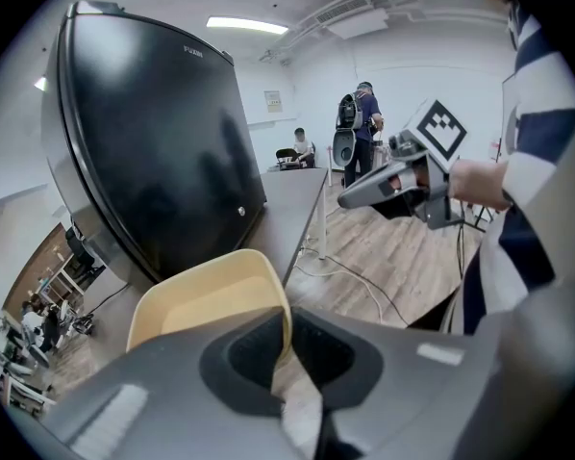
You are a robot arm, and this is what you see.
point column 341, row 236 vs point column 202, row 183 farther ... Point column 341, row 236.
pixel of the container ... column 203, row 301
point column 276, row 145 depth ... 362 cm.
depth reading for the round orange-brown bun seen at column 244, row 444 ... Not visible.
